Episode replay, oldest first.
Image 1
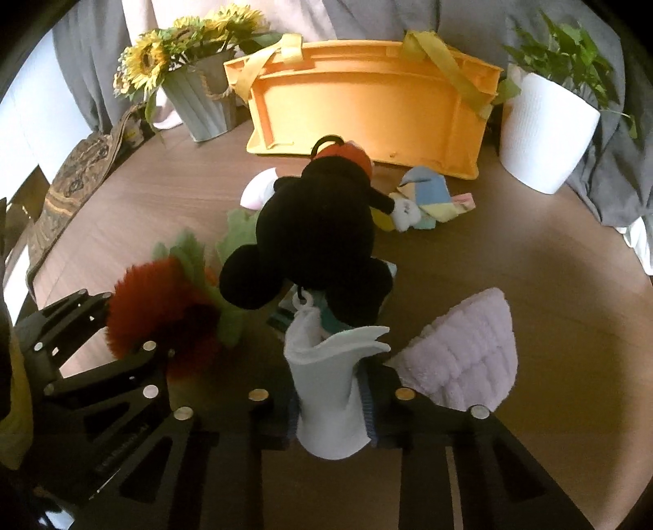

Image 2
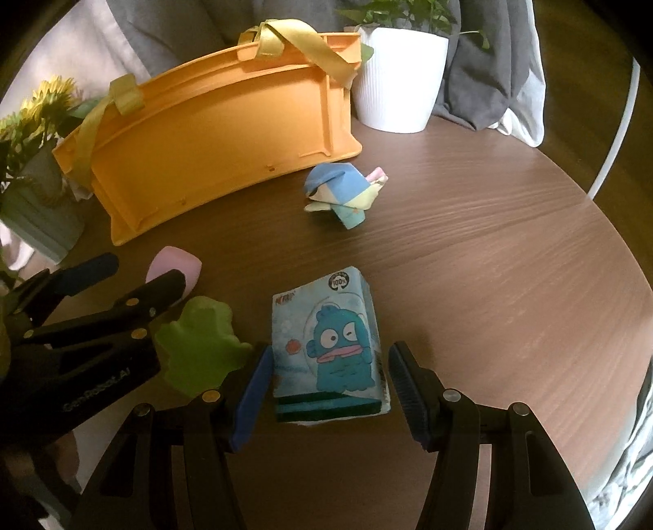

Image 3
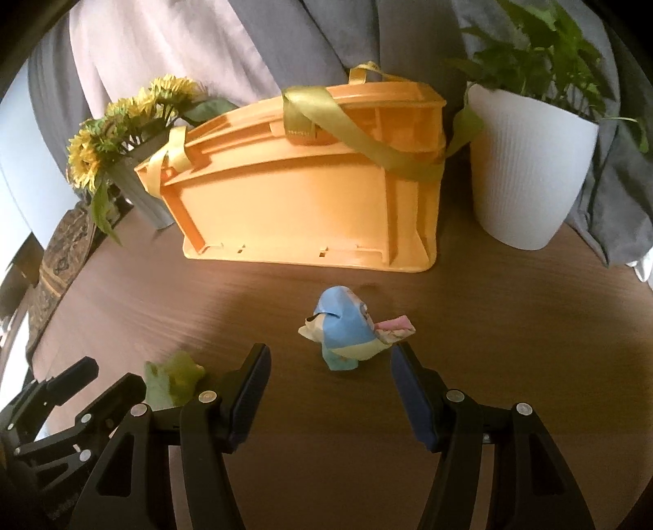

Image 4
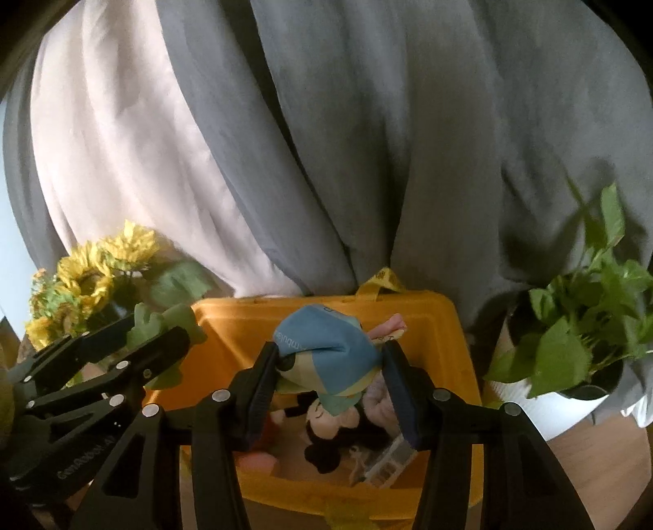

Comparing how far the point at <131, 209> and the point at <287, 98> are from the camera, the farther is the point at <131, 209>.
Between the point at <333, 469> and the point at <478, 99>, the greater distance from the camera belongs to the point at <333, 469>.
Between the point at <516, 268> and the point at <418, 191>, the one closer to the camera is the point at <418, 191>.
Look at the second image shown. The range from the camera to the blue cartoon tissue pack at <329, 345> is 110 mm.
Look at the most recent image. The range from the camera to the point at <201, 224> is 296 mm.
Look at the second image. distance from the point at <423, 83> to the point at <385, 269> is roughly 255 mm
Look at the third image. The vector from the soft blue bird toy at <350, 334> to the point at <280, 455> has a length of 94 mm.
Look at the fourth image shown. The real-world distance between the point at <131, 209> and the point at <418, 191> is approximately 388 mm.
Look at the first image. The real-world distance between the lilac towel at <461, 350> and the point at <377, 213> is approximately 131 mm.
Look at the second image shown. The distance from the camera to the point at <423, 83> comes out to 226 mm.
